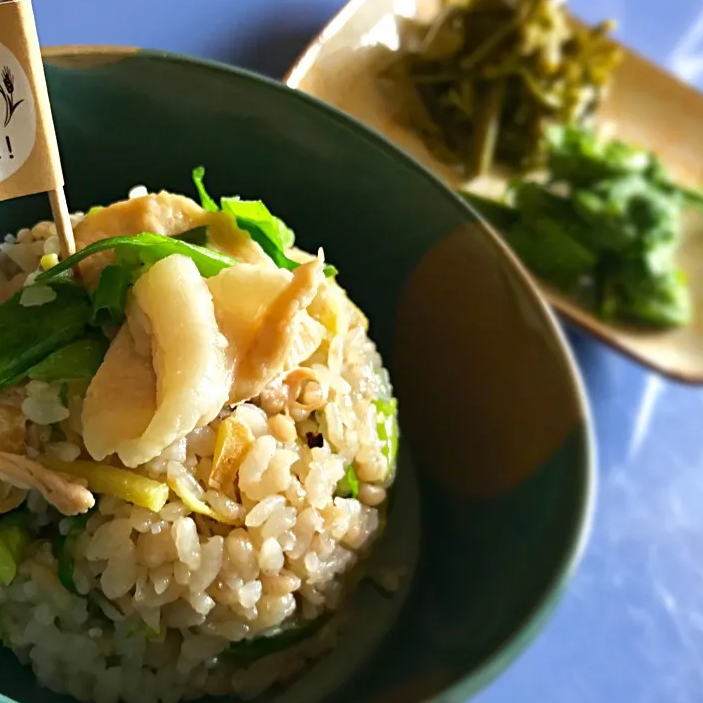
does the camera sit more than 20 inches from the green onion piece at (145, 253)
(Y/N)
N
Is the surface at (168, 648) nearer the camera than the surface at (612, 597), or is it the reverse?
the surface at (168, 648)
Tell me how far into the scene the surface at (233, 574) sits, measured from the camera. No need to be exact.
roughly 8 inches
What depth would a depth sensor at the camera report for the wooden toothpick? No need to be exact.
roughly 9 inches
what depth is the food mound in bowl at
No need to be exact.
roughly 8 inches
How far off is the surface at (240, 457) from whoever took this picture? No need to be exact.
roughly 9 inches
